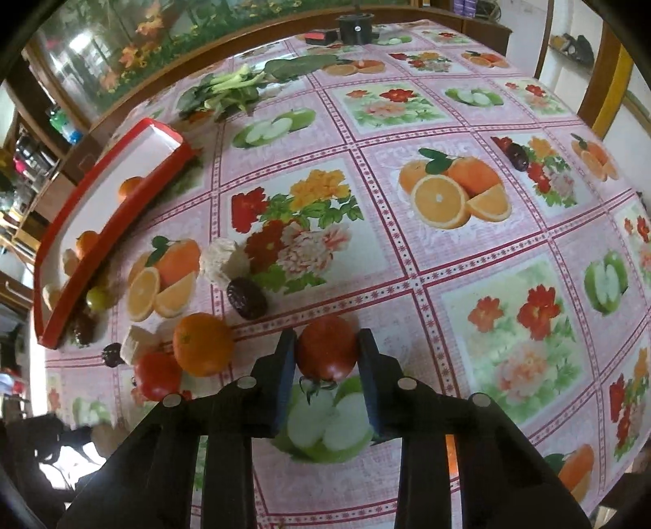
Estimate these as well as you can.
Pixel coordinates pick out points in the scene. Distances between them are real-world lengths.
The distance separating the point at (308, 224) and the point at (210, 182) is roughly 4.4 in.
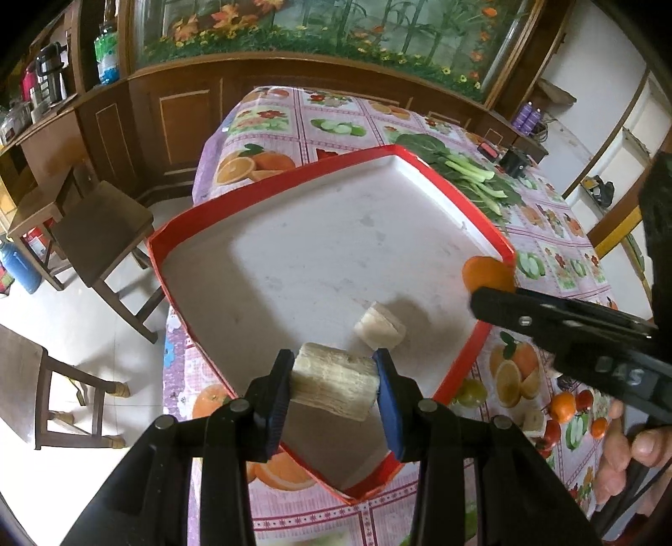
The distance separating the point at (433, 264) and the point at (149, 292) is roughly 41.8 in.
